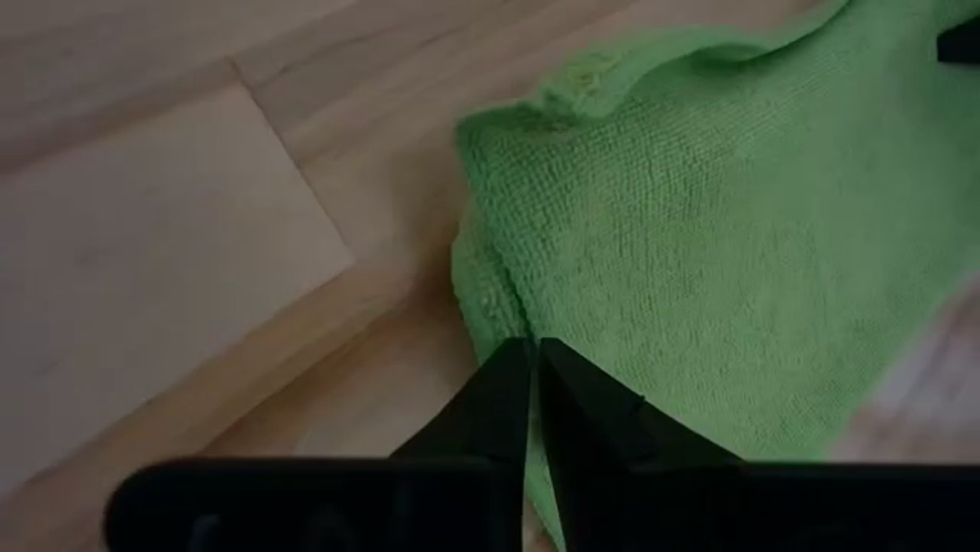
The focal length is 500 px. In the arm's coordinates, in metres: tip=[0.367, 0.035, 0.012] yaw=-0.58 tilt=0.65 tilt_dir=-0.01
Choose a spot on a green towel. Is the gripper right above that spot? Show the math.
Green towel: pixel (720, 229)
Spot straight below the gripper: (489, 354)
Gap right in the image ≈ 0.079 m
Gap up in the image ≈ 0.035 m
Image right, in the arm's axes = (cos(yaw), sin(yaw)) = (cos(-0.58), sin(-0.58)) = (0.836, -0.548)
Image up, in the arm's axes = (-sin(yaw), cos(yaw)) = (0.548, 0.836)
Move = gap right × image right + gap up × image up = 0.079 × (0.836, -0.548) + 0.035 × (0.548, 0.836) = (0.085, -0.014) m
Target = tip + move = (0.367, 0.035) + (0.085, -0.014) = (0.452, 0.021) m
Length of the move = √(0.085² + (-0.014)²) = 0.086 m
Lined up (within 0.02 m)? 0.086 ≥ 0.02, so no
